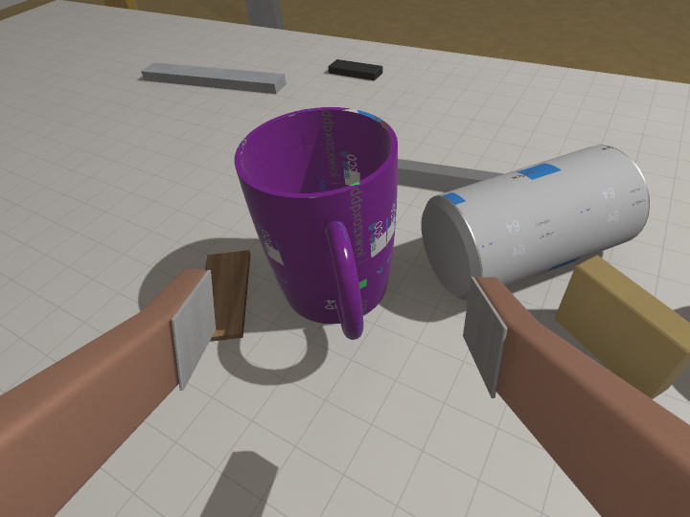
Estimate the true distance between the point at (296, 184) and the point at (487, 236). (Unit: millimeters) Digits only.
122
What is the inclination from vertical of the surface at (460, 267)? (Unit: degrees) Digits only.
0
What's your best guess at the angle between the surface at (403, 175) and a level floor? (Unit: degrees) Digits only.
90
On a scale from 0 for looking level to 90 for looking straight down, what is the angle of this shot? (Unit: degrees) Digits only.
45
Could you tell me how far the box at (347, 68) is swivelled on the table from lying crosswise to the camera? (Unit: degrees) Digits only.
29
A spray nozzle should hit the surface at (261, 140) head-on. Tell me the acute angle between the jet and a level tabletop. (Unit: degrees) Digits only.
0
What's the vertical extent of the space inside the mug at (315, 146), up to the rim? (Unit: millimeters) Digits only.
98
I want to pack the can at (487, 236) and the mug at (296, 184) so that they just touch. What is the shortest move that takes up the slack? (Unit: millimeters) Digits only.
21
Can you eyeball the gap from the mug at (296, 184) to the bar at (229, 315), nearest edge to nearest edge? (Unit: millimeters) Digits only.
24
